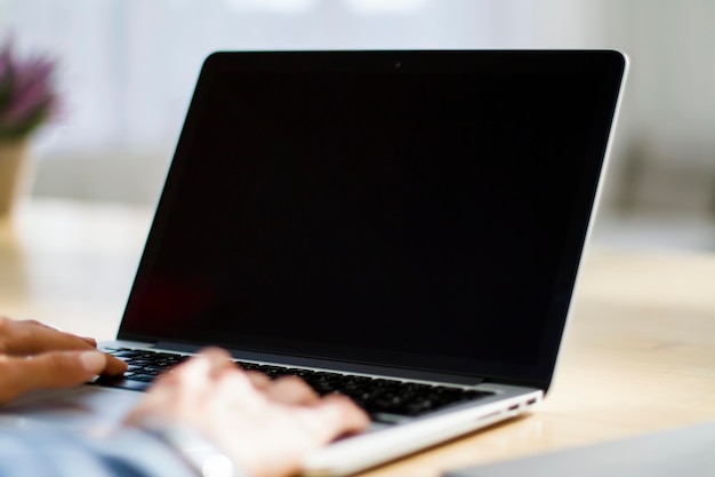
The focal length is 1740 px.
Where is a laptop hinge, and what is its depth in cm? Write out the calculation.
Location: (334, 365)
Endpoints: (155, 344), (482, 381)
Size in pixels = sqrt((482 - 155)**2 + (381 - 344)**2) = 329 px
Physical size ~ 20.6 cm
Depth = focal length * physical size / size in pixels = 1740 * 20.6 / 329 = 108.9 cm
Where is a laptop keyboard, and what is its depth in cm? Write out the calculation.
Location: (323, 382)
Endpoints: (97, 379), (484, 396)
Size in pixels = sqrt((484 - 97)**2 + (396 - 379)**2) = 387 px
Physical size ~ 22.1 cm
Depth = focal length * physical size / size in pixels = 1740 * 22.1 / 387 = 99.4 cm
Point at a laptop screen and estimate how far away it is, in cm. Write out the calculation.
Location: (379, 206)
Endpoints: (146, 247), (599, 168)
Size in pixels = sqrt((599 - 146)**2 + (247 - 168)**2) = 460 px
Physical size ~ 30.3 cm
Depth = focal length * physical size / size in pixels = 1740 * 30.3 / 460 = 114.6 cm
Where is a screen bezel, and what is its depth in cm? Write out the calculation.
Location: (423, 64)
Endpoints: (169, 171), (601, 174)
Size in pixels = sqrt((601 - 169)**2 + (174 - 171)**2) = 432 px
Physical size ~ 28.0 cm
Depth = focal length * physical size / size in pixels = 1740 * 28.0 / 432 = 112.8 cm
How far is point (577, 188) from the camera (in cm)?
108.7
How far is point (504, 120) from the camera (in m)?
1.131
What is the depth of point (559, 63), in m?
1.131
